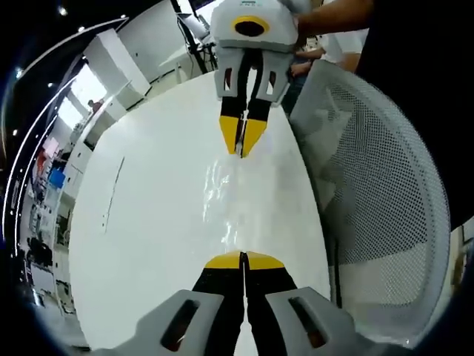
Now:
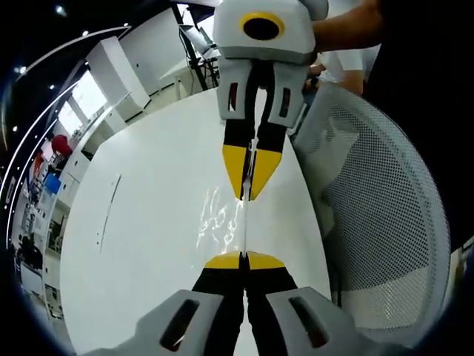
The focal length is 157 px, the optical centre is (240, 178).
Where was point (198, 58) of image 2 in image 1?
[197, 43]
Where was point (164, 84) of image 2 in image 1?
[164, 70]
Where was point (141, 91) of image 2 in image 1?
[141, 79]
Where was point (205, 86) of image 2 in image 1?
[205, 69]
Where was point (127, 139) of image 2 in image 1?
[128, 125]
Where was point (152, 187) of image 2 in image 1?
[154, 167]
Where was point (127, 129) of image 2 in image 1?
[129, 115]
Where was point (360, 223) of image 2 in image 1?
[357, 198]
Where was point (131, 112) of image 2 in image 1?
[132, 100]
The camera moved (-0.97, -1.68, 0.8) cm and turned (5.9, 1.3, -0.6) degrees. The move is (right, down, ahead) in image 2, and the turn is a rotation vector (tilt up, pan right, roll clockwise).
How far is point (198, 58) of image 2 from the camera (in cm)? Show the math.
Same point in image 1: (197, 43)
Lens distortion: too large to triangulate
Estimated depth ≈ 68.5 cm
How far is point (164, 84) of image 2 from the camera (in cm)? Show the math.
Same point in image 1: (164, 70)
Lens distortion: too large to triangulate
Estimated depth ≈ 363.0 cm
